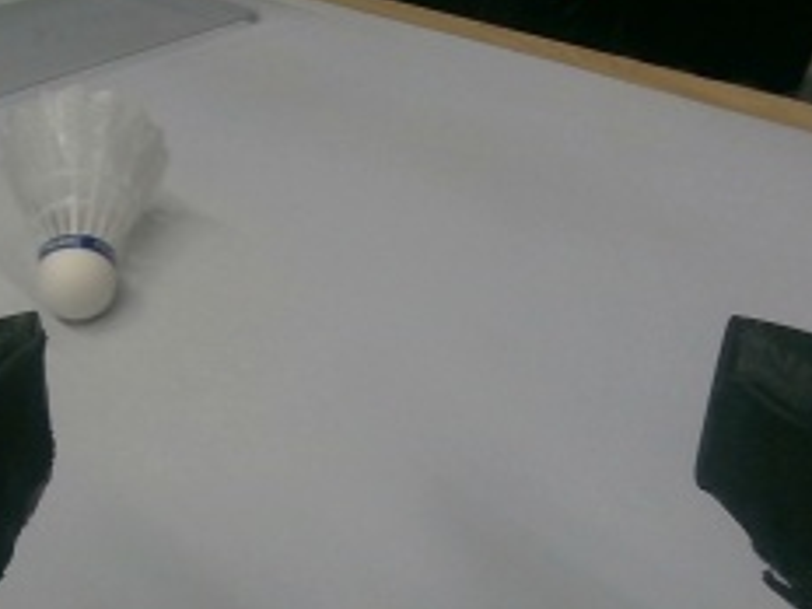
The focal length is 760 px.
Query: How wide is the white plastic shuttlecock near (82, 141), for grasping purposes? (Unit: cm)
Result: 5.2 centimeters
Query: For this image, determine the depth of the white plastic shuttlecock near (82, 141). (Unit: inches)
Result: 10.8 inches
